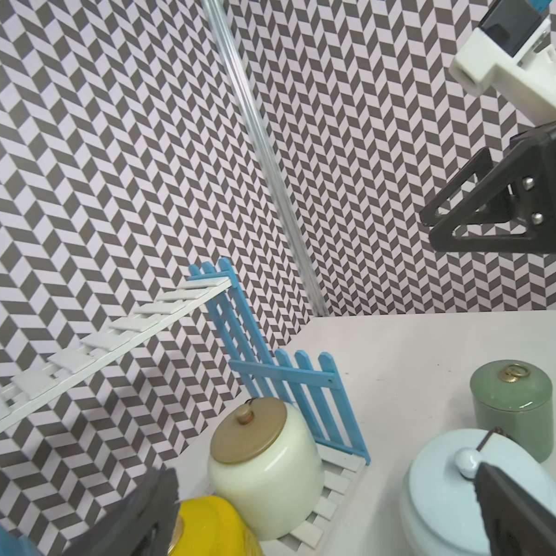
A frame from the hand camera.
With respect to the gripper tips, the lateral displacement of the yellow canister seen at x=213, y=531 is 89 mm left.
Moving straight along its axis, the tool tip reaches the level of the sage green canister seen at x=510, y=385 after 201 mm.
The distance between the camera and the yellow canister seen at x=213, y=531 comes out to 284 mm.
For alignment with the sage green canister seen at x=510, y=385, the direction of travel is right.
